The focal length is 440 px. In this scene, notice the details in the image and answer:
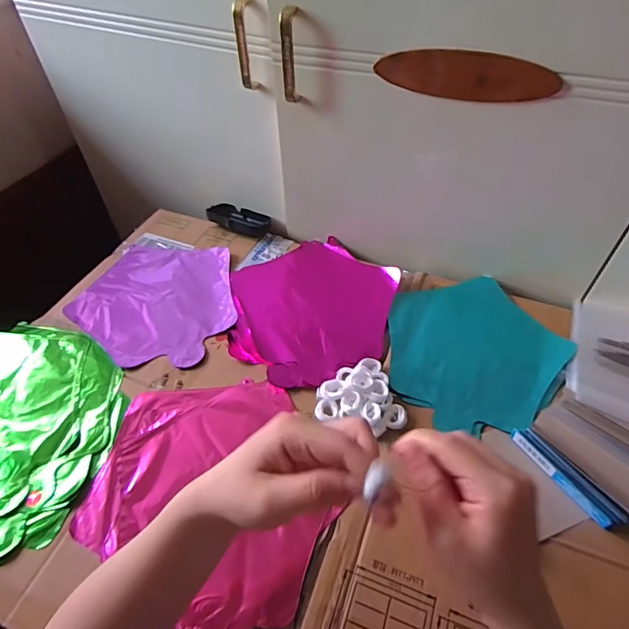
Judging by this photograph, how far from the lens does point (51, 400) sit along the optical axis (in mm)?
547

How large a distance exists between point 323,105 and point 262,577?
550 mm

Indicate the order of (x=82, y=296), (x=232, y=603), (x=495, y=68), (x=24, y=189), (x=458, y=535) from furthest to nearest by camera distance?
(x=24, y=189)
(x=82, y=296)
(x=495, y=68)
(x=232, y=603)
(x=458, y=535)

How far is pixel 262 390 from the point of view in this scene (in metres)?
0.54

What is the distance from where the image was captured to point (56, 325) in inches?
24.98

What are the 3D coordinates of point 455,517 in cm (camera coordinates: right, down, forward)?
(7.7, 11.0, 24.2)

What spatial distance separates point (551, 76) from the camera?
1.510ft

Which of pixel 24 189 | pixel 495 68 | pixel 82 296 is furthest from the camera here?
pixel 24 189

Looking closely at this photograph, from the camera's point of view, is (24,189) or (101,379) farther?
(24,189)

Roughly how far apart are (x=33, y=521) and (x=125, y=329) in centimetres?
25.5

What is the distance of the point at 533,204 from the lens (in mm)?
635

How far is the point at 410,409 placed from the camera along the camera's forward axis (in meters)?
0.52

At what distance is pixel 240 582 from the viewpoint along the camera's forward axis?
16.39 inches

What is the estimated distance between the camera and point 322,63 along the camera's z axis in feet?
1.76

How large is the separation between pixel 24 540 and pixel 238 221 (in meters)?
0.51

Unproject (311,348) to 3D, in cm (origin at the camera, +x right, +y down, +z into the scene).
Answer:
(-0.4, 4.6, 59.0)

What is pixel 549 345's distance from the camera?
583 millimetres

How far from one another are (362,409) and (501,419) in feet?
0.54

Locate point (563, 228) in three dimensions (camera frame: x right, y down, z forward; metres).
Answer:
(0.349, -0.120, 0.623)

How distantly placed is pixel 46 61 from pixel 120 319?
1.767 feet

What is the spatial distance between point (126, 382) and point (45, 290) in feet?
2.12

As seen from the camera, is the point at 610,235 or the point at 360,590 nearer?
the point at 360,590

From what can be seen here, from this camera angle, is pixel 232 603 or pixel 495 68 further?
pixel 495 68
